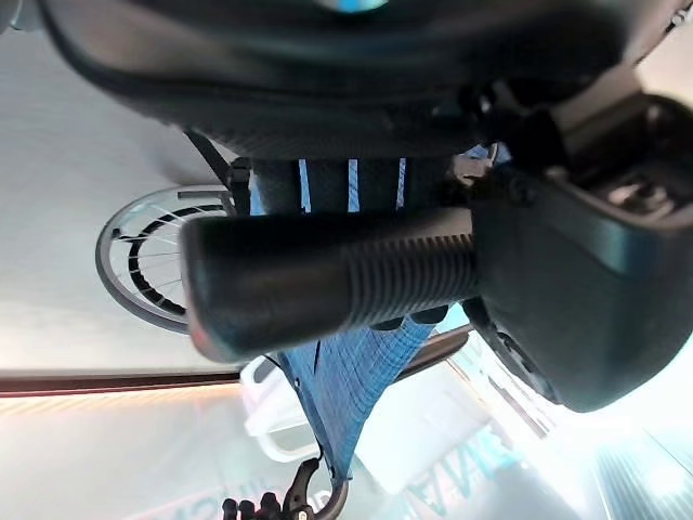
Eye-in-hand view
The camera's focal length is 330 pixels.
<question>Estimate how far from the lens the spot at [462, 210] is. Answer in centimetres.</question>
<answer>About 9.0 centimetres</answer>
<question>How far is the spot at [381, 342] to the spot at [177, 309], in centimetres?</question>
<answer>About 66.5 centimetres</answer>
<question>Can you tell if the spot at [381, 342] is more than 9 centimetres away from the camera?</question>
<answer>Yes</answer>
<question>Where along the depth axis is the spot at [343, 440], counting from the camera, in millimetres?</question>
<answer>About 221 millimetres</answer>
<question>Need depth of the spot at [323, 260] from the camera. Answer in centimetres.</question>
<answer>About 6.9 centimetres</answer>
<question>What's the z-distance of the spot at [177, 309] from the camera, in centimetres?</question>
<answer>About 70.2 centimetres</answer>
